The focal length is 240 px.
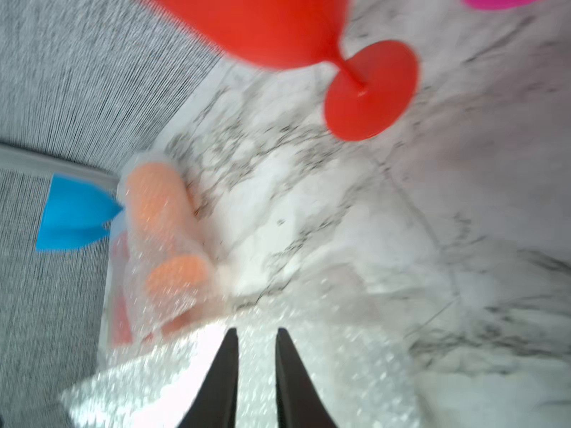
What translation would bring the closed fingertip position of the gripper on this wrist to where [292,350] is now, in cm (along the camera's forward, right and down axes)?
(-1.3, 1.3, -0.5)

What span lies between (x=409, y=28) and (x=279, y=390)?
0.230 meters

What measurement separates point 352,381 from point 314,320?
0.043 meters

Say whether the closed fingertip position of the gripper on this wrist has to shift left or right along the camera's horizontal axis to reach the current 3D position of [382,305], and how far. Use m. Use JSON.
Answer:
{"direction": "right", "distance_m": 0.074}

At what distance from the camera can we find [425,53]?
176 millimetres

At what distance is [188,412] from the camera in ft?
0.189

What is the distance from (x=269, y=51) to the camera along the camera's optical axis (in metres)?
0.117

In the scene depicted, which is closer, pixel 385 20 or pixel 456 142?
pixel 456 142

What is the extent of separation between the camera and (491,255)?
140mm

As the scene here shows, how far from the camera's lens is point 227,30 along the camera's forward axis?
10.2cm

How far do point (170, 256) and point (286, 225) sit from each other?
144mm

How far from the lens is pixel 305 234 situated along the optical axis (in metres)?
0.220

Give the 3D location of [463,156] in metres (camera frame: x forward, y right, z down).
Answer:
(0.154, 0.103, -0.032)

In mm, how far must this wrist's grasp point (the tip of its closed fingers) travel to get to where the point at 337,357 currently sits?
111

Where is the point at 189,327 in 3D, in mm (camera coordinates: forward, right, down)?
(252, -105, 114)

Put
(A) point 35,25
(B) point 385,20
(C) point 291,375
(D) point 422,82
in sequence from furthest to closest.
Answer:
(A) point 35,25 → (B) point 385,20 → (D) point 422,82 → (C) point 291,375

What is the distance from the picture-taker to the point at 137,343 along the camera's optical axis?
0.247 m

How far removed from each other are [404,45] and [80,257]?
2.839ft

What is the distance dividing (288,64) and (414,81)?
0.099 metres

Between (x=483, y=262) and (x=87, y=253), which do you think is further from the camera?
(x=87, y=253)

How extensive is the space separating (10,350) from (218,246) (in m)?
0.657

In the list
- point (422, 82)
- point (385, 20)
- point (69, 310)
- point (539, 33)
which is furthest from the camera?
point (69, 310)

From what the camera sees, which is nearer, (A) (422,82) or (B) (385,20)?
(A) (422,82)

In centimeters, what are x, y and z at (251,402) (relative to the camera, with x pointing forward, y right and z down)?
(22.4, -3.3, 16.3)

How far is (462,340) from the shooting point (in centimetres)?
14.2

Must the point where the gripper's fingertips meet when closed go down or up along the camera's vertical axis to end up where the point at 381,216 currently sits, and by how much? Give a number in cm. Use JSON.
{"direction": "up", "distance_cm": 4.7}

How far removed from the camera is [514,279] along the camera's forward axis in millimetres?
134
